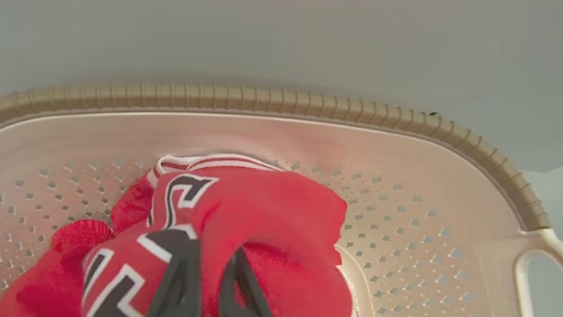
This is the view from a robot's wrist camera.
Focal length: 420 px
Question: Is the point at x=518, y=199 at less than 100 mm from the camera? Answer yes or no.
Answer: No.

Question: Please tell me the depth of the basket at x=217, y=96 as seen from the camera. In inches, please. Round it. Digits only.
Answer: 7

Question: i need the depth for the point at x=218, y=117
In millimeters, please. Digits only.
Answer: 176

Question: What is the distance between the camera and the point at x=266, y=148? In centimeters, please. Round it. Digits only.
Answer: 19

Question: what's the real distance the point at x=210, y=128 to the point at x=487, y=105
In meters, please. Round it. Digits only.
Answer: 0.18

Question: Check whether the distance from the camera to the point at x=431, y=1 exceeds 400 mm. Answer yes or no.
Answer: No.

